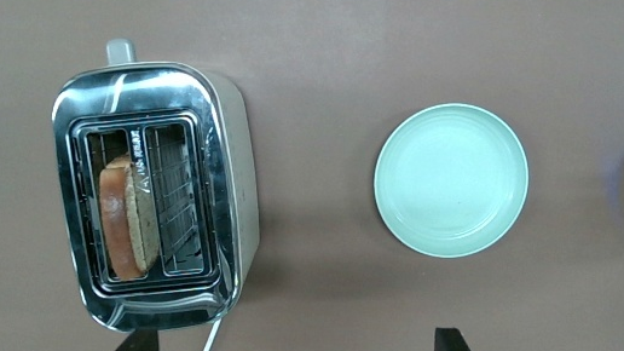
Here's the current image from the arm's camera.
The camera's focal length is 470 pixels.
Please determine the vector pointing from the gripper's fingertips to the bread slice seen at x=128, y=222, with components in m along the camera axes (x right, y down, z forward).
(-0.156, -0.012, 0.225)
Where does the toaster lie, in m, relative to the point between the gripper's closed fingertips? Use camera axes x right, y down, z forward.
(-0.125, -0.102, 0.249)
